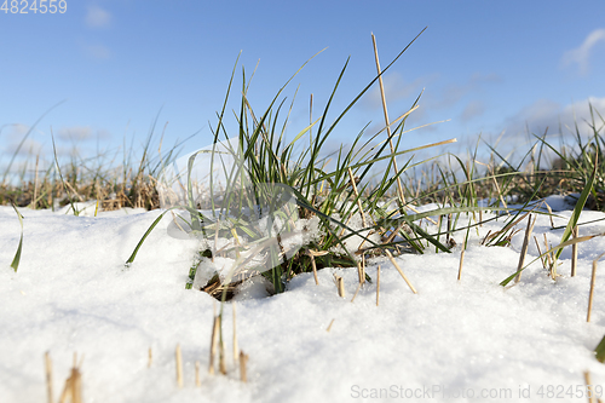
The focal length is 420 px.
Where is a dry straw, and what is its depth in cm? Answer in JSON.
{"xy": [524, 247], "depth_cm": 35.0}
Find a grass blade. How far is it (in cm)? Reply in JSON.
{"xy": [21, 242], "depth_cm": 34.0}
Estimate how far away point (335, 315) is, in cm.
31.0
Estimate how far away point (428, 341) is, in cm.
28.2
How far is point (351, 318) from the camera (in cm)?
30.6
